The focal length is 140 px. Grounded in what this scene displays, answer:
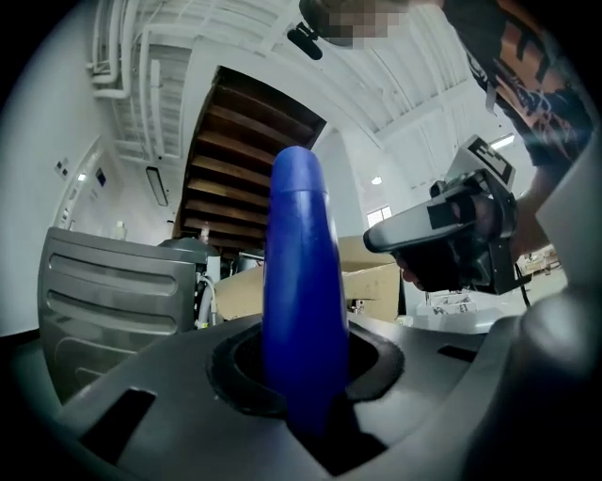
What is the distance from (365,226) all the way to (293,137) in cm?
132.2

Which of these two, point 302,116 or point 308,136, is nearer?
point 302,116

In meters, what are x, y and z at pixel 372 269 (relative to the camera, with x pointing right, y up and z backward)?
(0.258, -0.108, -0.481)

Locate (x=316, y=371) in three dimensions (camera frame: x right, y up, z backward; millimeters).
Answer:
(6, -54, -45)

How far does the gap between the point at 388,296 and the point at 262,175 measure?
69.45 inches

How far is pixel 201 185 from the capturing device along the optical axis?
1373mm

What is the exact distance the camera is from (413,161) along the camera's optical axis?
187.1 cm

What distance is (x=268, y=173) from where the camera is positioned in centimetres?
167.0

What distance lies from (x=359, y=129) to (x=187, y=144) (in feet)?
6.80

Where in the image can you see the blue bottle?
(299, 281)

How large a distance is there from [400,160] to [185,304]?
2904mm

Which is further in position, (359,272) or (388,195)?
(388,195)

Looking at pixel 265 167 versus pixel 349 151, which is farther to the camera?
pixel 265 167

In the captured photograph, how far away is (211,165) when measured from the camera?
1.27m

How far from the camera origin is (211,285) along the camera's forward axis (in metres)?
0.35

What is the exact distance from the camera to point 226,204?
1715mm

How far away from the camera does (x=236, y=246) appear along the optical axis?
2085 mm

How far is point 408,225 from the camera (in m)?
0.10
